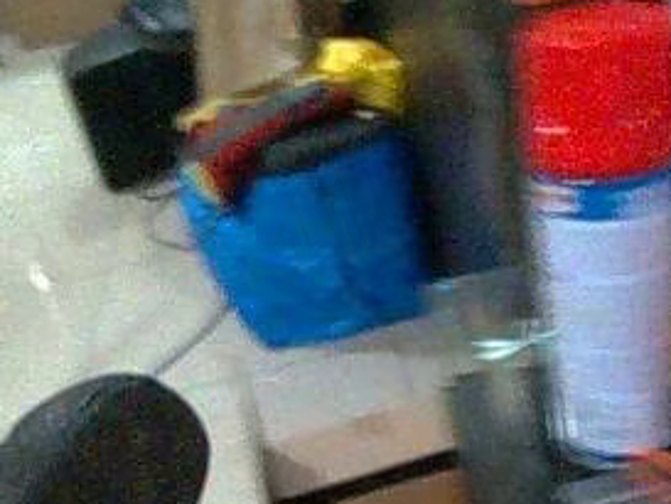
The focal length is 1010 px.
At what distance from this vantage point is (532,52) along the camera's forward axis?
359 millimetres

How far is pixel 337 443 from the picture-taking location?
41.45 inches

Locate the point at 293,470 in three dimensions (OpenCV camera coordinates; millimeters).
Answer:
(-43, 233, 1036)

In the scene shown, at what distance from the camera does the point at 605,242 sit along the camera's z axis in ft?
1.270

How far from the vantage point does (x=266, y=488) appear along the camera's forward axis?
99.2 cm

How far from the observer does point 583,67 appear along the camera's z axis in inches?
13.69

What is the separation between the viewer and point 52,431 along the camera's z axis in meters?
0.084

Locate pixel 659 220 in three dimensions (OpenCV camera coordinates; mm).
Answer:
(125, -12, 372)

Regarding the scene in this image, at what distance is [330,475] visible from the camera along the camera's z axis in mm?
1013

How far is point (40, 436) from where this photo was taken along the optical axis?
3.26 inches

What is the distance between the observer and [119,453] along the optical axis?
0.086m

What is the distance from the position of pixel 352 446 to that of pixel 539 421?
0.601 m

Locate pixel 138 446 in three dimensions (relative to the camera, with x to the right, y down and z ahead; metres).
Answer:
(-0.018, 0.018, 0.090)
